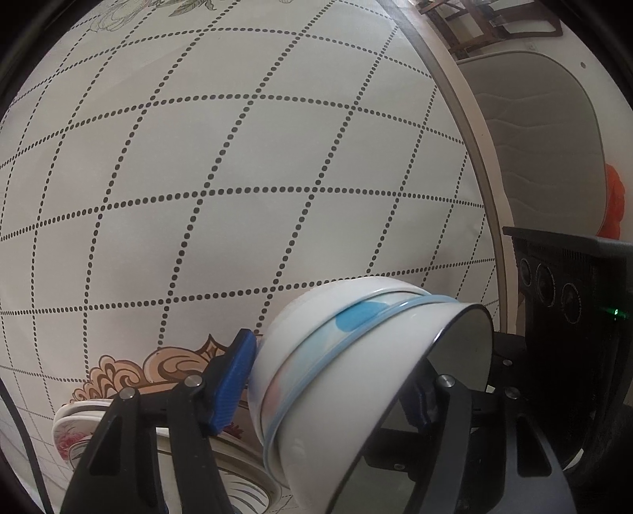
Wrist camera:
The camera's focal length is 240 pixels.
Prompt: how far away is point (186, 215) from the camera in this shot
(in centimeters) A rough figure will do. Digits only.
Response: 11

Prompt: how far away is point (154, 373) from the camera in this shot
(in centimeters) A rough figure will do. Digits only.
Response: 12

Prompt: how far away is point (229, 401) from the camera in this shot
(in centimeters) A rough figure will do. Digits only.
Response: 8

